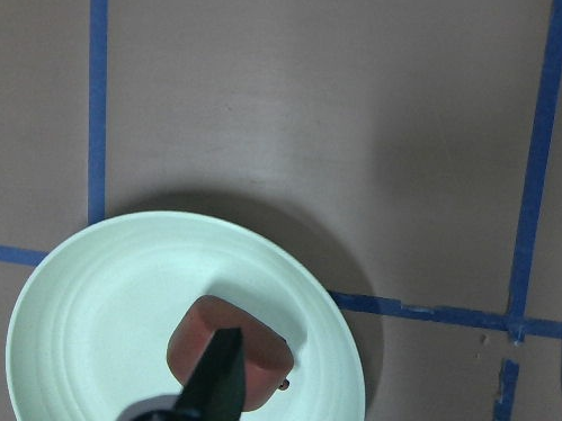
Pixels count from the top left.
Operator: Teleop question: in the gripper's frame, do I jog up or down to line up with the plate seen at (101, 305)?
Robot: Move down.
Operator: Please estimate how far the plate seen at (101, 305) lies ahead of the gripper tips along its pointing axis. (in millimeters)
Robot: Around 133 millimeters forward.
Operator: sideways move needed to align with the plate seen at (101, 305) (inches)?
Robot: It's 6.3 inches to the left.
